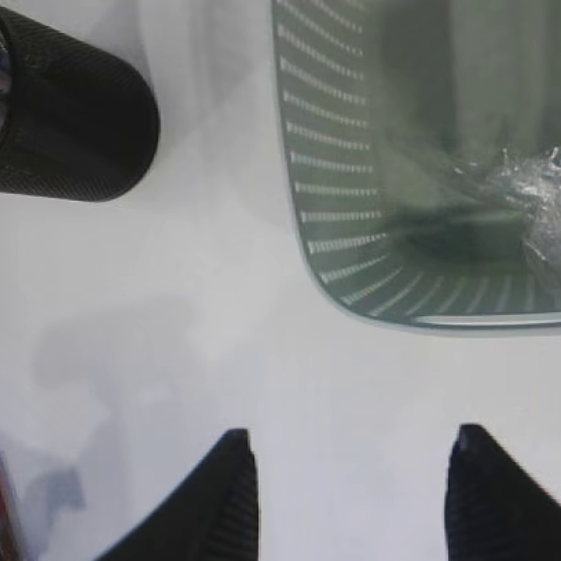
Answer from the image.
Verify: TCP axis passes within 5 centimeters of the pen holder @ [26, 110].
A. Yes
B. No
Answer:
B. No
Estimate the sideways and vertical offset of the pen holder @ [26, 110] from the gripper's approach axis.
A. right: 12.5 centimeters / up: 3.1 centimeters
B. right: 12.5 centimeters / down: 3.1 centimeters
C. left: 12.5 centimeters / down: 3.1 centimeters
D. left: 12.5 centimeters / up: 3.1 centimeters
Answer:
D. left: 12.5 centimeters / up: 3.1 centimeters
